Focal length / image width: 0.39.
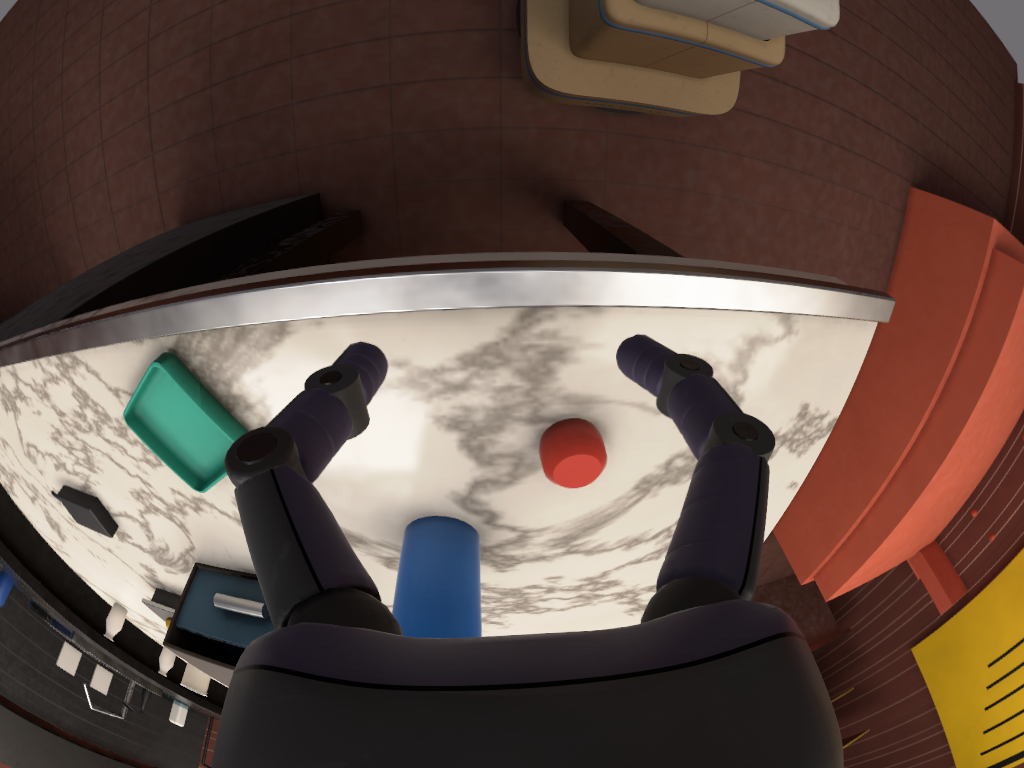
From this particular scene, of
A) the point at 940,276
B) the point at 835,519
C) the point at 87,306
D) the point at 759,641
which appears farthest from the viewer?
the point at 835,519

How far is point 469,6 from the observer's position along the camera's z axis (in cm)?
66.8

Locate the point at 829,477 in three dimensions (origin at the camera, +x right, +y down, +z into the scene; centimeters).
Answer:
(163.1, 48.0, 154.1)

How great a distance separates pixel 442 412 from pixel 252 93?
1172mm

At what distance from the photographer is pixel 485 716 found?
27 millimetres

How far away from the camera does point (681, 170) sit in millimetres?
933

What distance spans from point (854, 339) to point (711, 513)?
0.262m

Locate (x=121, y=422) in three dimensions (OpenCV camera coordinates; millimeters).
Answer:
(-324, 32, 214)

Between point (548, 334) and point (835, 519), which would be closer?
point (548, 334)

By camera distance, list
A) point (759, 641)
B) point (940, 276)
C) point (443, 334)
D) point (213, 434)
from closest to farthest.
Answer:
point (759, 641), point (443, 334), point (213, 434), point (940, 276)

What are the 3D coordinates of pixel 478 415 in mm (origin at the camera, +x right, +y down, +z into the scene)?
(-19, 18, 226)

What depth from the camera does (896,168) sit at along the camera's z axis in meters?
0.847

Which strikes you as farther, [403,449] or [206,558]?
[206,558]

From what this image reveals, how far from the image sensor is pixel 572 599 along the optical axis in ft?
1.200

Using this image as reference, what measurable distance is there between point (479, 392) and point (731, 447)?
0.501 feet

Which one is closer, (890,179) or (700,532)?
(700,532)

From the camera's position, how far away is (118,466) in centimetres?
24.1

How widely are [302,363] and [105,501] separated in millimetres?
395

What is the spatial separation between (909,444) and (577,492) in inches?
70.87

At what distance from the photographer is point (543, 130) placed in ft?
2.863

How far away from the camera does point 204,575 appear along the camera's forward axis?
31.8cm

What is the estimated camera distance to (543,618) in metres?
0.390

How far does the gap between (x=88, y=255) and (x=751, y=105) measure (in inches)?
93.73
